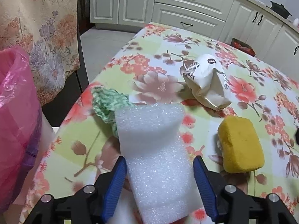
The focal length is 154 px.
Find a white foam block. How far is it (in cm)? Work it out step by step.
Position in the image: (154, 154)
Endpoints: (127, 171), (189, 159)
Apparent size = sqrt((189 - 127)**2 + (171 - 159)**2) = 63 px
True size ~ 4.9 cm
Distance from the camera = focal length * true size / apparent size = 154 * 4.9 / 63 = 12.0 cm
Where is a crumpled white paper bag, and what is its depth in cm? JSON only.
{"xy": [207, 85], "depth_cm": 19.3}
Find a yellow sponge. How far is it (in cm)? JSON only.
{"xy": [240, 148], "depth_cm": 14.6}
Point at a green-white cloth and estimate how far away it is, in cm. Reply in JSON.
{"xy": [109, 105], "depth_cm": 16.0}
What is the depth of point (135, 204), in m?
0.132
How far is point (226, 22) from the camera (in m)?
1.171
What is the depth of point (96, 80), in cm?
21.2
